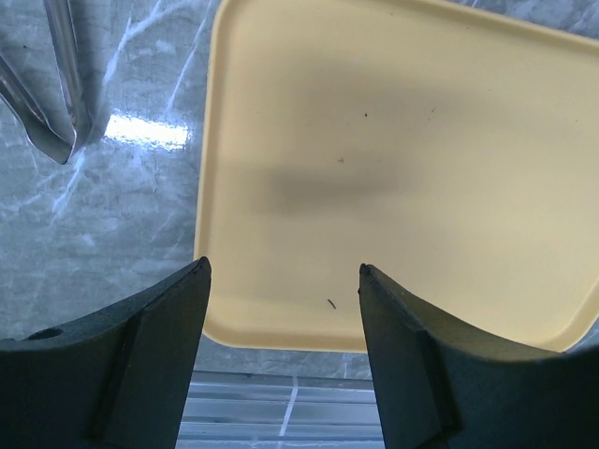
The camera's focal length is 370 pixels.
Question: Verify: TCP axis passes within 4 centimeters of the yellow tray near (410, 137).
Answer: No.

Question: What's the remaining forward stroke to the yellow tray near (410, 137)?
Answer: 9.1 centimeters.

